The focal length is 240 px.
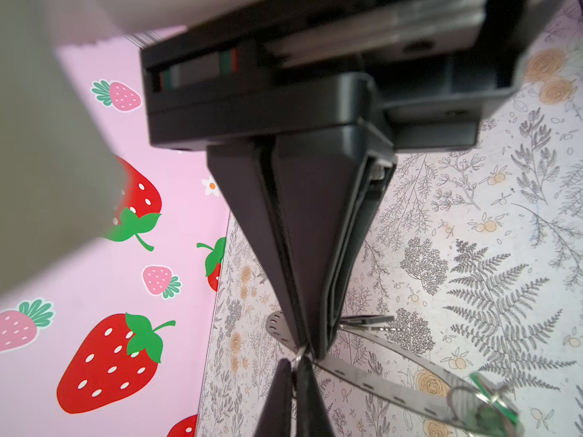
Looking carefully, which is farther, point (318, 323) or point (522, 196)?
point (522, 196)

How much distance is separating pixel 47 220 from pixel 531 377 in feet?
2.53

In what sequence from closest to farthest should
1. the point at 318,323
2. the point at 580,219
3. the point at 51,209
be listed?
the point at 318,323
the point at 580,219
the point at 51,209

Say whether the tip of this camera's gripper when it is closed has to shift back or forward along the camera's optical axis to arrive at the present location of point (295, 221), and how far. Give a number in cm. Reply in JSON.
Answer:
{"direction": "back", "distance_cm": 2.6}

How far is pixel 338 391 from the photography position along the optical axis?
1.182 ft

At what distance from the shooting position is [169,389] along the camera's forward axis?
57.9cm

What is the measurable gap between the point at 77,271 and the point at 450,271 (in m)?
0.67

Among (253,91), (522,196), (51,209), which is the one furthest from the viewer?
(51,209)

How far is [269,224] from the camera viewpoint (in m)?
0.07

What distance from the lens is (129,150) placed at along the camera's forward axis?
607 mm

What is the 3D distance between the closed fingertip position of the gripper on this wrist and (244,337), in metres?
0.50

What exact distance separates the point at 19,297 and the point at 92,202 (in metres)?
0.20

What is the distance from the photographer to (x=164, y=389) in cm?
57.3

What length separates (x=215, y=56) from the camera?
0.07m

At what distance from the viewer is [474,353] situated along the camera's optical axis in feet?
0.87

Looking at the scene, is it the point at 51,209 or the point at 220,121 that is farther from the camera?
the point at 51,209

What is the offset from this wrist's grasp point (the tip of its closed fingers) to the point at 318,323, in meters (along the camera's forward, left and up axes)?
(-0.009, -0.008, 0.021)

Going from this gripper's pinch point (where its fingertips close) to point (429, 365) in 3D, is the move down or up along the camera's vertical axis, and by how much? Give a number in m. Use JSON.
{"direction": "down", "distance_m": 0.111}

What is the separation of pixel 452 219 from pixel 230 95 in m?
0.35

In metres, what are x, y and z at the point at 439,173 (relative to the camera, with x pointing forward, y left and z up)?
(0.349, -0.212, 0.060)

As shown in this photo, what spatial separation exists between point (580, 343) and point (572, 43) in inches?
12.28

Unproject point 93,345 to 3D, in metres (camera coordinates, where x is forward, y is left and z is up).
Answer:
(0.499, 0.408, -0.245)

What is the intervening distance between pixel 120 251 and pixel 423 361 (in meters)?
0.62

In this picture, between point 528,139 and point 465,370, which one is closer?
point 465,370

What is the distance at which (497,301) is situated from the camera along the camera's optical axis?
266 mm

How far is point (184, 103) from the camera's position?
7.1 cm

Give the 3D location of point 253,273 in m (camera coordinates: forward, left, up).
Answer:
(0.584, 0.092, -0.125)
